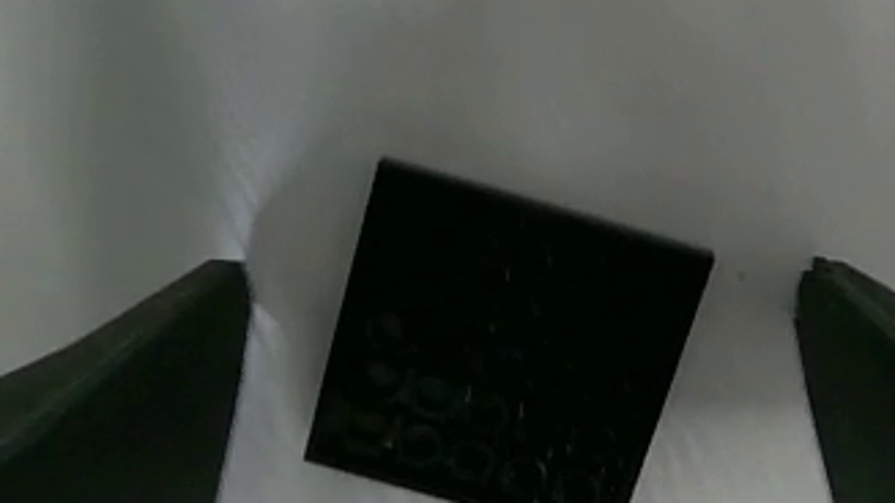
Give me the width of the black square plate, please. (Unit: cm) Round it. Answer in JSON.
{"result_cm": 5}
